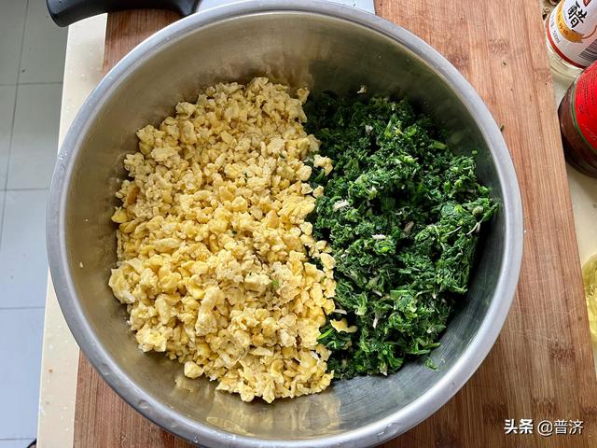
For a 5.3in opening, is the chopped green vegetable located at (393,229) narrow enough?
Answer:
Yes
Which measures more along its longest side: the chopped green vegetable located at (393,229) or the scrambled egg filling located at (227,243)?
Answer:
scrambled egg filling
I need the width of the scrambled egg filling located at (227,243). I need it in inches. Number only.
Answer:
4.4
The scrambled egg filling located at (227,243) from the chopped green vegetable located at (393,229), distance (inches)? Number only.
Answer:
3.5
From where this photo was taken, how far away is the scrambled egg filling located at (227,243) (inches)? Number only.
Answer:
16.7
